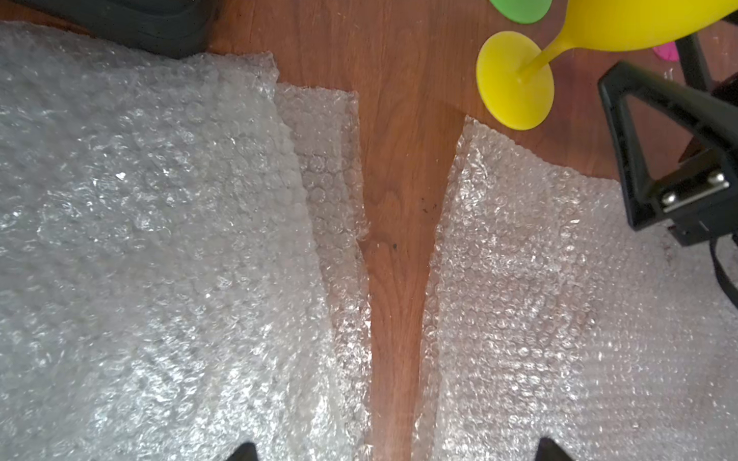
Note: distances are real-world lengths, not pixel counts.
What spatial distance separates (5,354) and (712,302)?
516mm

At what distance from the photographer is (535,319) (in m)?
0.250

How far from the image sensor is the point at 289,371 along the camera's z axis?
0.654ft

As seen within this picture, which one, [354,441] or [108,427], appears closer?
[108,427]

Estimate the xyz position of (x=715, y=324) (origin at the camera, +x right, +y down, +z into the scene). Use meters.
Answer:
(0.341, 0.086, 0.300)

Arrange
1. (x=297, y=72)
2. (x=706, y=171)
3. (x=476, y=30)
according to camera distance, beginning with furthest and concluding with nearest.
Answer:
(x=476, y=30) → (x=297, y=72) → (x=706, y=171)

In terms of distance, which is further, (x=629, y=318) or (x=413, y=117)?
(x=629, y=318)

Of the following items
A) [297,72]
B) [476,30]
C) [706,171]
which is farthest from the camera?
[476,30]

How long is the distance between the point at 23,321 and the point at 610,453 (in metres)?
0.389

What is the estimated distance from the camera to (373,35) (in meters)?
0.242

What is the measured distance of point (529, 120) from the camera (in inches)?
10.56

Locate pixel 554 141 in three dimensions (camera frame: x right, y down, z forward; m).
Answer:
(0.153, -0.068, 0.272)

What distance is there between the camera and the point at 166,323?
18.0cm

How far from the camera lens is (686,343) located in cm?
28.8

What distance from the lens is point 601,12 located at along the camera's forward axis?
0.571ft

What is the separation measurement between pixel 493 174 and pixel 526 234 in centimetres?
5.0

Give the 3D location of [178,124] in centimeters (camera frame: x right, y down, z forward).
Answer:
(-9.9, -5.2, 19.5)

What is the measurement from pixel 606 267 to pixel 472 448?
0.585 ft

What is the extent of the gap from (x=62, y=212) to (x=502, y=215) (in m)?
0.256

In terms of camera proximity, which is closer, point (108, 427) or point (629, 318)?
point (108, 427)

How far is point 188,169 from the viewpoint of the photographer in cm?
19.4

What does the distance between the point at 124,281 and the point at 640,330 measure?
1.232ft

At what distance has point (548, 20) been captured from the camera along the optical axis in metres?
0.286
